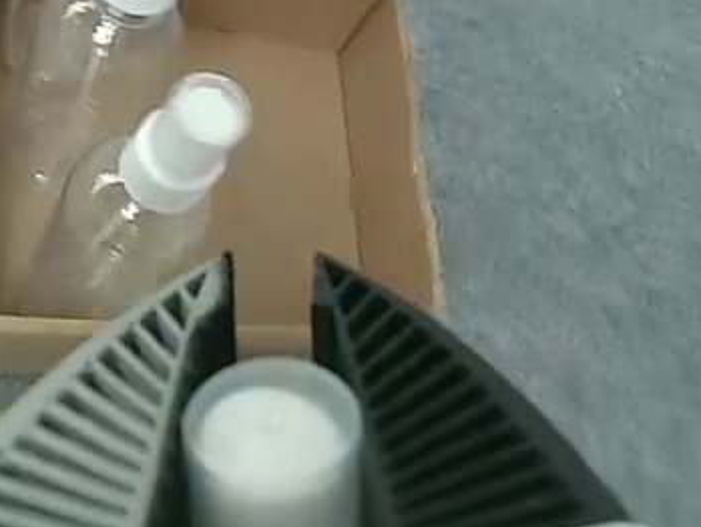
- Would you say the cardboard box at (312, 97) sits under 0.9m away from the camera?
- Yes.
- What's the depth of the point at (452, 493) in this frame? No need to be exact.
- 9cm.
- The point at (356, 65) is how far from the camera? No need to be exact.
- Maybe 41cm.
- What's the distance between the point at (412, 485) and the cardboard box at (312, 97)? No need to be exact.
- About 34cm.
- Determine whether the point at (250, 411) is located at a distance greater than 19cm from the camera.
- No.
